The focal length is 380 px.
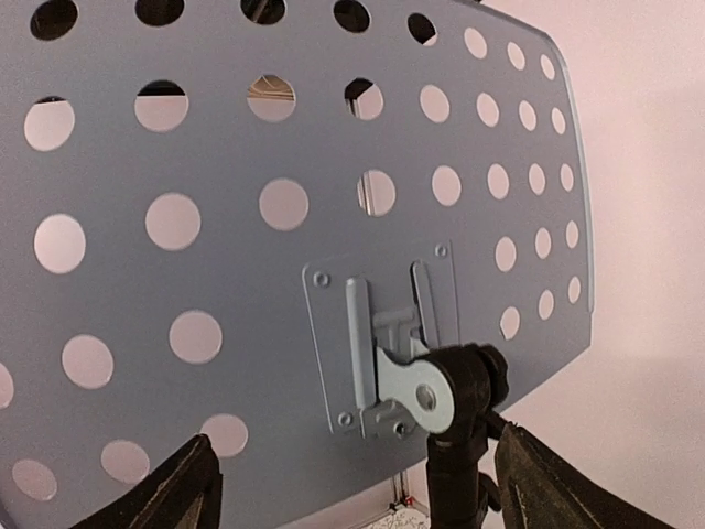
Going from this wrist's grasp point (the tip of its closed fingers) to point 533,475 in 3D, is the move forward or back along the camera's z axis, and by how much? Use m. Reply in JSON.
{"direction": "back", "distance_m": 0.021}

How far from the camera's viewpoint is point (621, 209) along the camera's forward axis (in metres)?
0.368

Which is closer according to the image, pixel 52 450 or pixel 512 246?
pixel 52 450

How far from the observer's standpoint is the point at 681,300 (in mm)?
309

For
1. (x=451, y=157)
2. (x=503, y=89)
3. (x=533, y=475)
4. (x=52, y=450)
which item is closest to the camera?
(x=533, y=475)

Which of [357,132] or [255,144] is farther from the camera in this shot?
[357,132]

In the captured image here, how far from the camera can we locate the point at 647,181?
0.333 metres

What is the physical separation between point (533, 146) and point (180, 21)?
215 millimetres

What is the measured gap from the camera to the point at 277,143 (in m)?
0.141

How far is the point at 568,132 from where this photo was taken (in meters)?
0.245

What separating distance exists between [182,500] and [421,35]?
22.3 centimetres

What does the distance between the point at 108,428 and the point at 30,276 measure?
0.063 meters

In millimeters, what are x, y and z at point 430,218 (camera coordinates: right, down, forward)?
(37, -21, 178)

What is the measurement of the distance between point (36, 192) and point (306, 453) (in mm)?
152

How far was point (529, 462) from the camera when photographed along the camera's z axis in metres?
0.075

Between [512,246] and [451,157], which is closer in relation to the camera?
[451,157]

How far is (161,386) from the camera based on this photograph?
123 mm

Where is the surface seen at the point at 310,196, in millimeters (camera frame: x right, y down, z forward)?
(-18, -26, 149)

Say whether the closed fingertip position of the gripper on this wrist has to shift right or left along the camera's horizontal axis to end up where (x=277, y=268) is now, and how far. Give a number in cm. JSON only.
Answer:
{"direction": "left", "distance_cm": 3.1}

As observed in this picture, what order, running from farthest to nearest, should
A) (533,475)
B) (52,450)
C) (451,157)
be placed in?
(451,157)
(52,450)
(533,475)

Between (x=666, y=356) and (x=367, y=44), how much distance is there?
0.450 metres

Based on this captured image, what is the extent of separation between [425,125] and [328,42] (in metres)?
0.062

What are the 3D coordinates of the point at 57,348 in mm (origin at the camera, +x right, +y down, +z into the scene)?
(-106, 31, 103)

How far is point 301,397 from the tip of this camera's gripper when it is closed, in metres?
0.061

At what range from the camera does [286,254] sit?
0.475 ft

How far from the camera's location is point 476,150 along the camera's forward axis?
0.633ft

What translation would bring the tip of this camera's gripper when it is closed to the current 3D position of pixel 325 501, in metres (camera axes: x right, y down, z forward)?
(-0.015, 0.064, 0.063)
